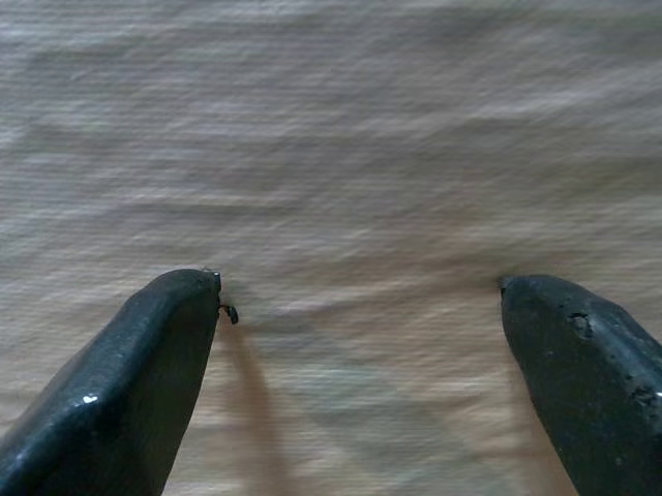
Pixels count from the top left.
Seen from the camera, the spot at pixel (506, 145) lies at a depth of 9.0 cm.
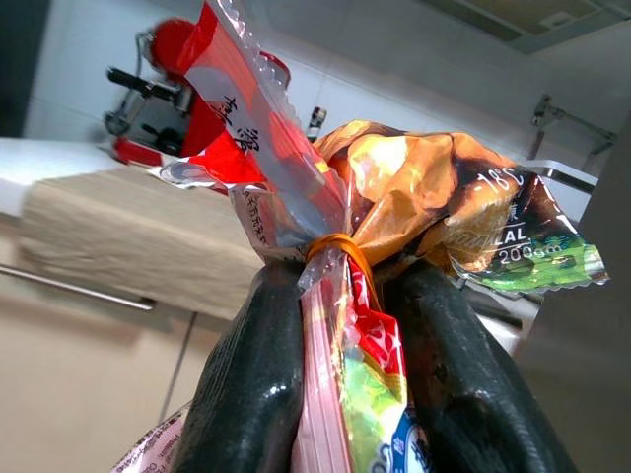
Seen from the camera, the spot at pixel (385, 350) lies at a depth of 6.2 cm.
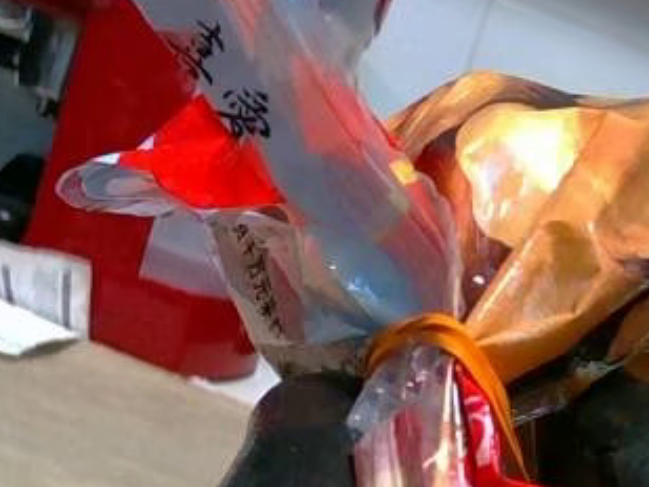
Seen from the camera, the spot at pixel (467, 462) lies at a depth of 6.6 cm.
